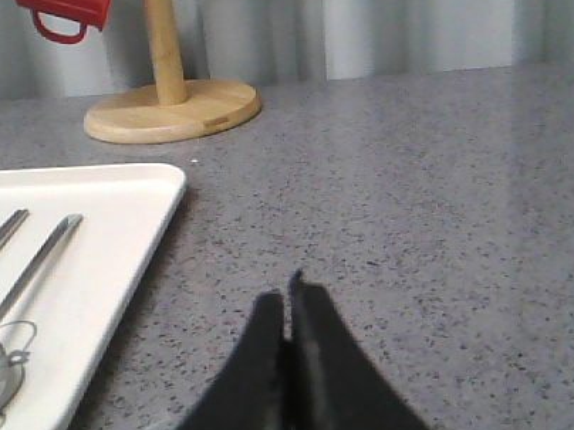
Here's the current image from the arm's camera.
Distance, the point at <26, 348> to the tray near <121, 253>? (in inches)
~3.2 inches
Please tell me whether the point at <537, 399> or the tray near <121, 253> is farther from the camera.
The tray near <121, 253>
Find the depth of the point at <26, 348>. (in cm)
~30.7 centimeters
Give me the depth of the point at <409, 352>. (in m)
~0.282 meters
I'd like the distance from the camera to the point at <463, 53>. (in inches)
~25.6 inches
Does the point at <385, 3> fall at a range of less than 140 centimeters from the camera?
Yes
